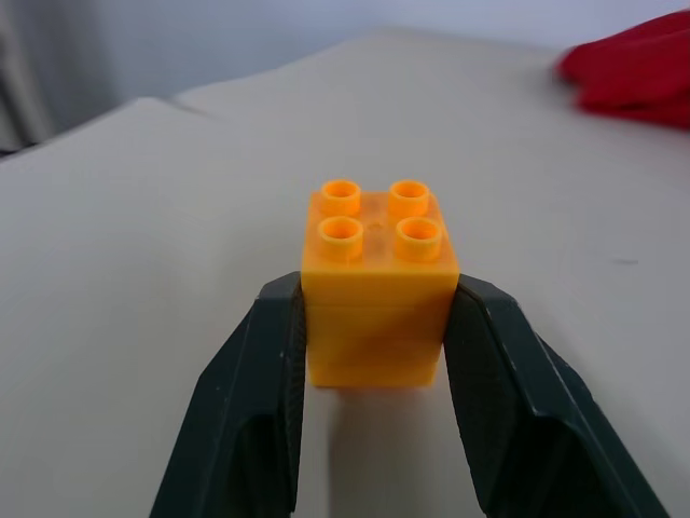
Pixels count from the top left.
Operator: teleop here, will the orange cube @ (380, 263) fit between the pads at 0.06 m open? (Y/N)
Robot: Y
Operator: Next: overall length of the orange cube @ (380, 263).
Robot: About 0.047 m, I think.
Operator: How much distance separates the camera from the orange cube @ (380, 263)?
Robot: 0.085 m.
